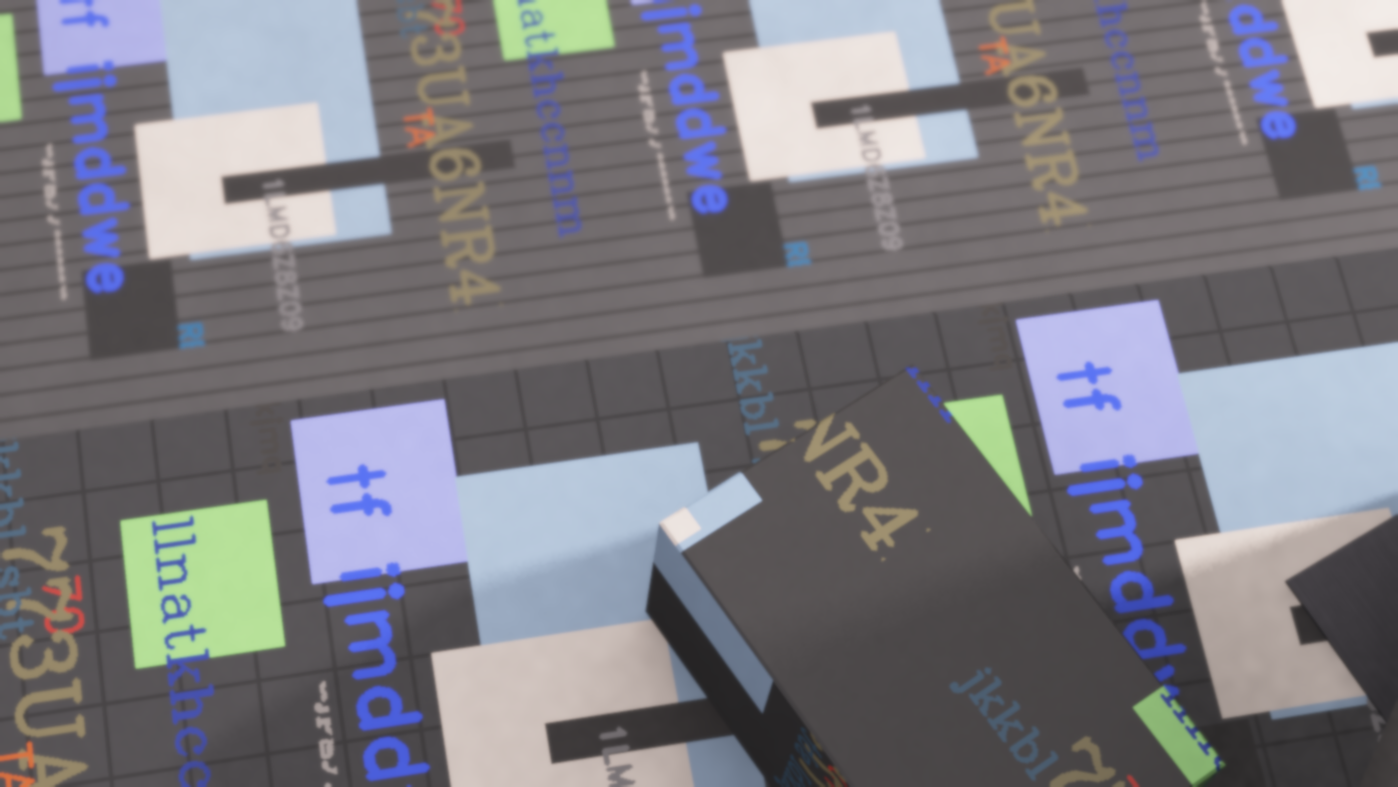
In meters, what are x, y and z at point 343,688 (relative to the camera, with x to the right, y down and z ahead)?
(-0.093, 0.077, 0.683)

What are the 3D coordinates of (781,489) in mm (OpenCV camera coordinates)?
(20, 24, 641)

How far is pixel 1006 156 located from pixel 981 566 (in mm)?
915

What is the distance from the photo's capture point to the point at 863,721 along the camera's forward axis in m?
0.619

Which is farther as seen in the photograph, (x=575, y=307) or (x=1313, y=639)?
(x=575, y=307)

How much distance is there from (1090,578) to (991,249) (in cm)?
80.5

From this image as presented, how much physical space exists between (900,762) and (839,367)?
14.8 centimetres

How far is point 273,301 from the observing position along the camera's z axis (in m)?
1.458

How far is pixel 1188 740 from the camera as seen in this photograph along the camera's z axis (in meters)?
0.622

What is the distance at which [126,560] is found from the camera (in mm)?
693

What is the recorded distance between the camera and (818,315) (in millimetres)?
1478

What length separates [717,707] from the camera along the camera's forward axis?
0.684 meters

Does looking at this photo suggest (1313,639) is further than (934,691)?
Yes

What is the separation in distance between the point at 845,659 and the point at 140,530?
199 millimetres

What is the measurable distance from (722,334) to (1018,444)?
2.460ft

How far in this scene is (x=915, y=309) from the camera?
148.3 cm

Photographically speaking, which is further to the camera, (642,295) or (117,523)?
(642,295)

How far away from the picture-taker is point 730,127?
152.2 centimetres

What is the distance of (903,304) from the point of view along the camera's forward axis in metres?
1.484

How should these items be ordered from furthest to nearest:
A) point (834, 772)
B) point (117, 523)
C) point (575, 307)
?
point (575, 307) > point (117, 523) > point (834, 772)

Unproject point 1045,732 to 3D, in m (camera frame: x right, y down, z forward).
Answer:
(0.082, 0.080, 0.621)

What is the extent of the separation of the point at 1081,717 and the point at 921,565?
0.173ft

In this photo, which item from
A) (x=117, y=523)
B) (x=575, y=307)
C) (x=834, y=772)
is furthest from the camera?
(x=575, y=307)
